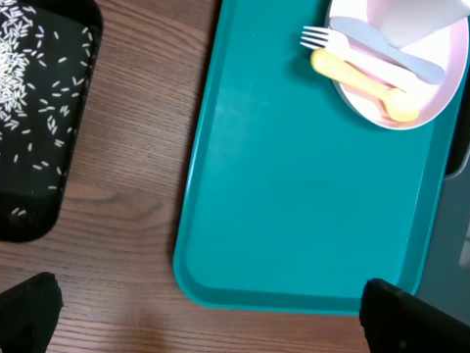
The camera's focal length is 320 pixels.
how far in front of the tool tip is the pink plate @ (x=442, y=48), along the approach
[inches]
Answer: Something like 12.5 in.
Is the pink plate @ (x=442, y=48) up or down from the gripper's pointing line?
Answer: You'd move up.
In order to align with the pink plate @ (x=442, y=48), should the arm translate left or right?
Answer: Right, I think.
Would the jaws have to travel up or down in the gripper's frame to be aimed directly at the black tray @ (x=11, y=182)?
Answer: Move the gripper down.
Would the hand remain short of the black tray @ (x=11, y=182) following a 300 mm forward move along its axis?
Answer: no
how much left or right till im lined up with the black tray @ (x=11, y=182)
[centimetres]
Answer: Close to 16.1 cm left.
